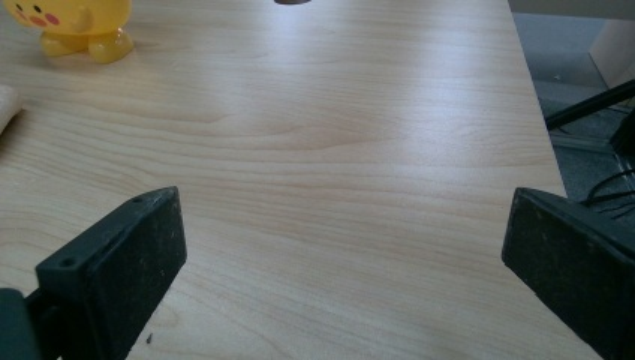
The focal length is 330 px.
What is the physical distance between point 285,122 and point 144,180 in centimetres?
9.0

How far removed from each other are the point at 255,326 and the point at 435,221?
91mm

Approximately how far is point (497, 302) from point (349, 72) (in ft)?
0.626

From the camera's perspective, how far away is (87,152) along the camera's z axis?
0.659 feet

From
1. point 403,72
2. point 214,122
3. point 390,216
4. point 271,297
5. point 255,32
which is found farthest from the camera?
point 255,32

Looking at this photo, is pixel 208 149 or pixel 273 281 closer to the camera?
pixel 273 281

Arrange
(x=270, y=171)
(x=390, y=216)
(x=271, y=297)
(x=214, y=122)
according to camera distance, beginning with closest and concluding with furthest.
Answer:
(x=271, y=297) < (x=390, y=216) < (x=270, y=171) < (x=214, y=122)

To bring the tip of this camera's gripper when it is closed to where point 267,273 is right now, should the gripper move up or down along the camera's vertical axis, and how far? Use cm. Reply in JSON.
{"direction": "down", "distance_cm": 3.1}

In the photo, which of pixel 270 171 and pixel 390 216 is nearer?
pixel 390 216

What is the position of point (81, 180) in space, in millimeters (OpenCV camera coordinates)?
(-132, 0, 182)

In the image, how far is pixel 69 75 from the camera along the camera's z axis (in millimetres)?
283

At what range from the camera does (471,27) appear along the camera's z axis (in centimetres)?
30.3

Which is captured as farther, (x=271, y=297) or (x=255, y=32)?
(x=255, y=32)

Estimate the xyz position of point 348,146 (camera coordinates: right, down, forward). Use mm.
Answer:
(19, -20, 192)

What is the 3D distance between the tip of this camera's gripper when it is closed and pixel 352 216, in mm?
44

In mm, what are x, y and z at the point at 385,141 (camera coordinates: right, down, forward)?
(41, -23, 193)

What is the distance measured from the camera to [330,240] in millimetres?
146

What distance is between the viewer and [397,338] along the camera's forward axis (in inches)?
4.55

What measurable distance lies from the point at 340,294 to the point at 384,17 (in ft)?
1.006

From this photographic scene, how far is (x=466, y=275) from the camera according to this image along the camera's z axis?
13.2 cm

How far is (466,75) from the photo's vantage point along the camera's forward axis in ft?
0.794

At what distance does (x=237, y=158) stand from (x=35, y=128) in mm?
156

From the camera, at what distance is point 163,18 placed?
39.0 cm

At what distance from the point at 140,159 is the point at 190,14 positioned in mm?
284

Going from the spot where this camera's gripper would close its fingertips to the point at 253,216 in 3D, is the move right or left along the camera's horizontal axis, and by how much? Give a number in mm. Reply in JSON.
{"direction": "left", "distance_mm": 39}

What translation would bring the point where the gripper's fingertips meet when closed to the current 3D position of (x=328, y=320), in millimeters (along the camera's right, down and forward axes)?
(-4, 44, 9)

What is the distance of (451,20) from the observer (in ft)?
1.049
